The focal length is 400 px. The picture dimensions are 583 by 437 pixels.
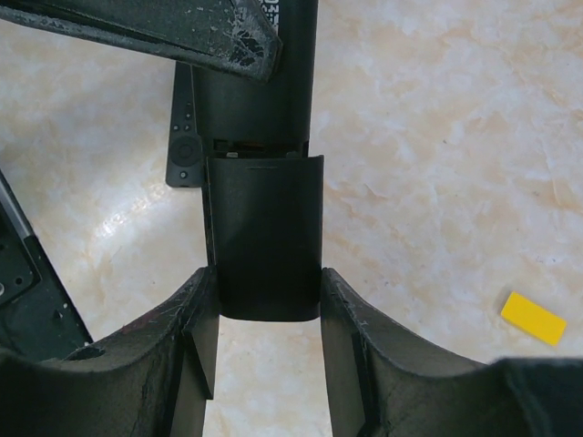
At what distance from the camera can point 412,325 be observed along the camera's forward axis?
370mm

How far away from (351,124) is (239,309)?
0.305 m

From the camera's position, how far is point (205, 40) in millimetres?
107

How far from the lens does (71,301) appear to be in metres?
0.380

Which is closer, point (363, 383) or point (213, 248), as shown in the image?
point (363, 383)

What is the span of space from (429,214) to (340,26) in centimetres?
22.3

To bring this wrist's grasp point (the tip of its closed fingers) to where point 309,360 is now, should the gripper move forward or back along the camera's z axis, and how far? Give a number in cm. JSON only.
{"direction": "forward", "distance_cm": 21.6}

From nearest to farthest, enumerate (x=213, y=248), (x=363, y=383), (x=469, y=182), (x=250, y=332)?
(x=363, y=383) → (x=213, y=248) → (x=250, y=332) → (x=469, y=182)

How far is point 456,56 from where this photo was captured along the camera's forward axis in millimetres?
419

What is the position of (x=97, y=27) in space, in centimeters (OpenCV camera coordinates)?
(-5.3, -5.2, 10.5)

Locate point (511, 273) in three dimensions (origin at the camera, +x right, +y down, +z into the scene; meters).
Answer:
(0.209, 0.052, 0.377)

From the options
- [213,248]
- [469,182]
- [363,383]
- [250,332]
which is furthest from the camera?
[469,182]

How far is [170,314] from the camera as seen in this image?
94mm

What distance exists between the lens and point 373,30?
16.79 inches

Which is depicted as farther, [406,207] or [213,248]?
[406,207]

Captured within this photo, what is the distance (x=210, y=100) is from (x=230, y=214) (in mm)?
37

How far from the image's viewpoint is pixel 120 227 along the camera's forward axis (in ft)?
1.280

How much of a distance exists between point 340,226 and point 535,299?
0.636 feet

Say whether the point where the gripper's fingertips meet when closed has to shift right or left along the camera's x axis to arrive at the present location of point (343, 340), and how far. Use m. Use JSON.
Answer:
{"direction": "right", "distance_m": 0.020}

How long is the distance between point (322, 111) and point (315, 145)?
3.7 cm

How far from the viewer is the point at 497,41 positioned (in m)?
0.422

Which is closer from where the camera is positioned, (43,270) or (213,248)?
(213,248)

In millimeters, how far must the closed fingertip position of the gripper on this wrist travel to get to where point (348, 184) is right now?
261

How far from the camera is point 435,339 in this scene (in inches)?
14.45

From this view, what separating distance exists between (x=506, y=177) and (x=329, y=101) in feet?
0.633

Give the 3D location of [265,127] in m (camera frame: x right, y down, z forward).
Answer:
(-0.008, -0.029, 0.125)

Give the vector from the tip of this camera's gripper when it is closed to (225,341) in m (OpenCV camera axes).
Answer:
(-0.054, 0.095, 0.220)
